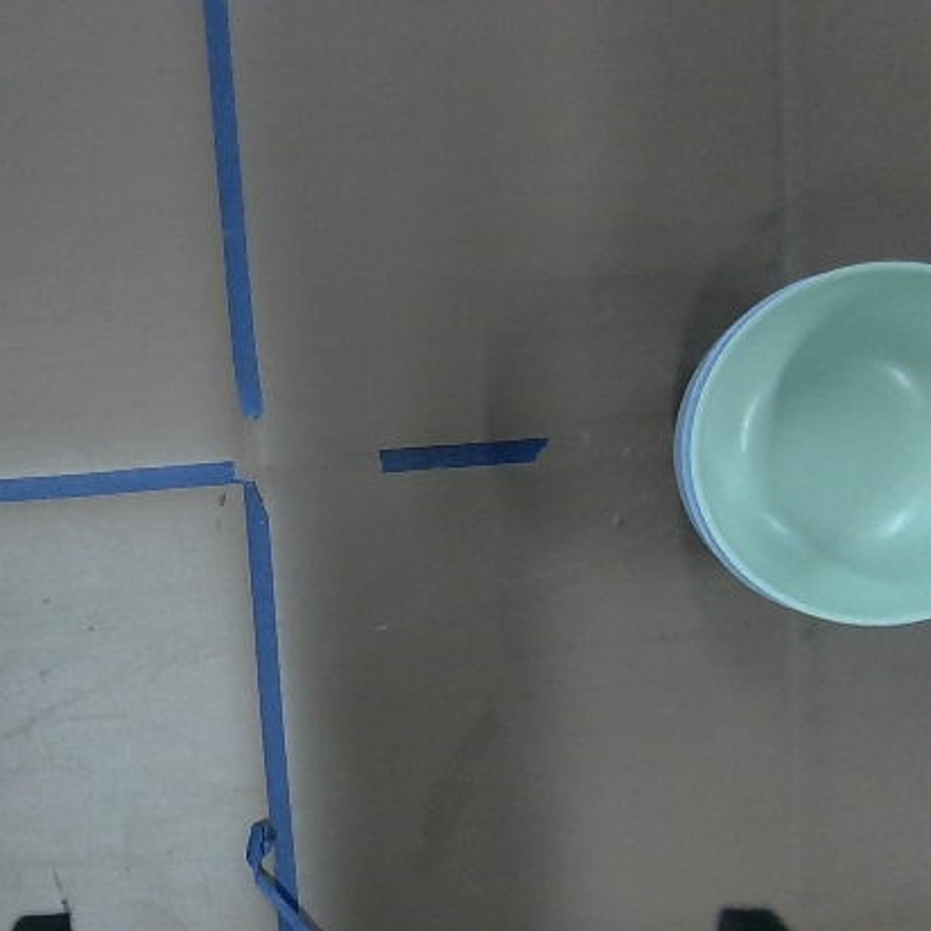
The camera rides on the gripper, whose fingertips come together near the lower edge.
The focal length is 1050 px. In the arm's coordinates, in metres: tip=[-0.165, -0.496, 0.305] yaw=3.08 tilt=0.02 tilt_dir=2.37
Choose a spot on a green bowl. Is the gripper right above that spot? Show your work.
Green bowl: at (859, 423)
Going straight down, the gripper lands at: (338, 593)
Error right in the image ≈ 0.225 m
Error up in the image ≈ 0.073 m
Image right, in the arm's axes = (cos(yaw), sin(yaw)) = (cos(3.08), sin(3.08)) = (-0.998, 0.062)
Image up, in the arm's axes = (-sin(yaw), cos(yaw)) = (-0.062, -0.998)
Move = error right × image right + error up × image up = 0.225 × (-0.998, 0.062) + 0.073 × (-0.062, -0.998) = (-0.229, -0.059) m
New position = tip + move = (-0.165, -0.496) + (-0.229, -0.059) = (-0.394, -0.555) m
Length of the move = √((-0.229)² + (-0.059)²) = 0.236 m
Lined up (within 0.02 m)? 0.236 ≥ 0.02, so no
